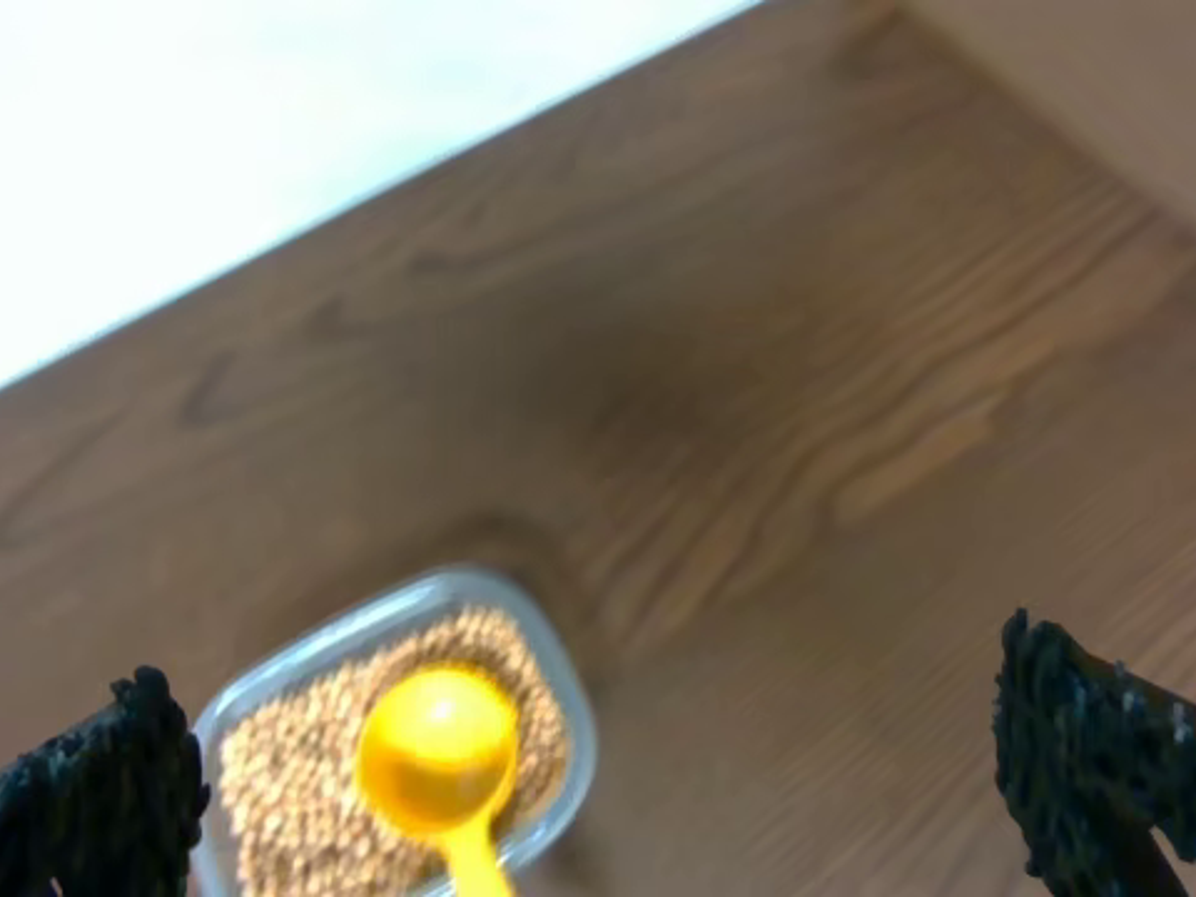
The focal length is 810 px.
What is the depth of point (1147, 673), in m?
0.36
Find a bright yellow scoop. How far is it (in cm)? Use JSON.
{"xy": [434, 768], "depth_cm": 33.1}
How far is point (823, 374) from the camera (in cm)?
45.6
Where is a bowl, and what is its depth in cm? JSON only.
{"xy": [452, 589], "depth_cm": 34.7}
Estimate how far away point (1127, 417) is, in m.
0.42
